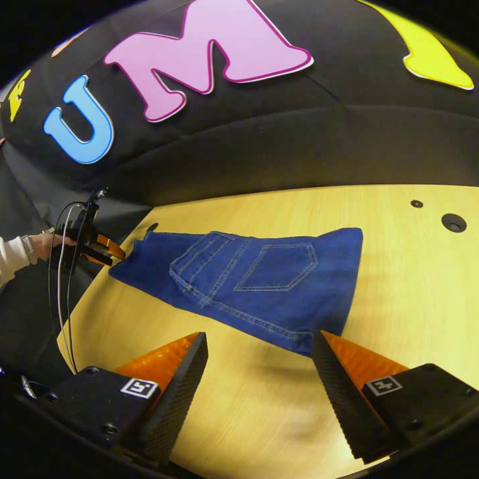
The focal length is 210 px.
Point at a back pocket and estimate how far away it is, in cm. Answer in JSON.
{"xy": [286, 261], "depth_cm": 34.7}
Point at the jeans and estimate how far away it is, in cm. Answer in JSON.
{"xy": [271, 285], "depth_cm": 32.4}
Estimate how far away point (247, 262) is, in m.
0.378
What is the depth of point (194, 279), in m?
0.373
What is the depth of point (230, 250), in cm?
40.8
